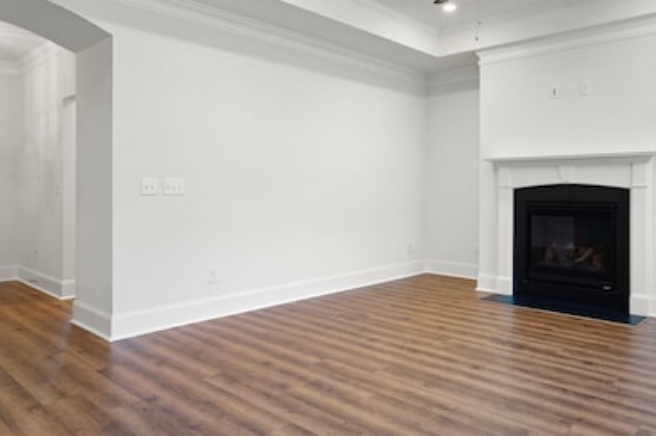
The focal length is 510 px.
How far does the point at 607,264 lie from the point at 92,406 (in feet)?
14.3

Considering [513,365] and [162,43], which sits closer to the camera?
[513,365]

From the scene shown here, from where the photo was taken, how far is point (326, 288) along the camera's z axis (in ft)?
18.8

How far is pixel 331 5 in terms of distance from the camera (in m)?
4.70

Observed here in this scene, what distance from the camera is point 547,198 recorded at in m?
5.05

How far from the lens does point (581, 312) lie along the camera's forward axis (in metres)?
4.55

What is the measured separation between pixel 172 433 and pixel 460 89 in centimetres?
543

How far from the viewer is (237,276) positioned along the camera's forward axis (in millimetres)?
4973

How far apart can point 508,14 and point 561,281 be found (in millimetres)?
2887

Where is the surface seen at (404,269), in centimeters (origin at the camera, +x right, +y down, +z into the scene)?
(104, 68, 669)

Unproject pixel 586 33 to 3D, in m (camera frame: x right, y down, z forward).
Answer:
(2.59, -1.85, 4.68)

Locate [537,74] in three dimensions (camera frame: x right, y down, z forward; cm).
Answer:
(226, -155, 512)

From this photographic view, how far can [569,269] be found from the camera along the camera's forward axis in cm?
496

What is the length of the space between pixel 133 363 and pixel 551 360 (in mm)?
2833

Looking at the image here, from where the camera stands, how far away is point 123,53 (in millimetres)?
4214

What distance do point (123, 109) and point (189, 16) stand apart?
3.39 feet

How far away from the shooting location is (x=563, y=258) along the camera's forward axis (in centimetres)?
503

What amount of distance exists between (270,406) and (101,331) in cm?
213

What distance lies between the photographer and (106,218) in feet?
14.1

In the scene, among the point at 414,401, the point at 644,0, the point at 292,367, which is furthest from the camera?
the point at 644,0

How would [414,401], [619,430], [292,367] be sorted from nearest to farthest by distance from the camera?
[619,430], [414,401], [292,367]

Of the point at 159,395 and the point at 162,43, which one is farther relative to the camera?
the point at 162,43

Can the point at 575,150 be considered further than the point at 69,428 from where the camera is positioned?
Yes
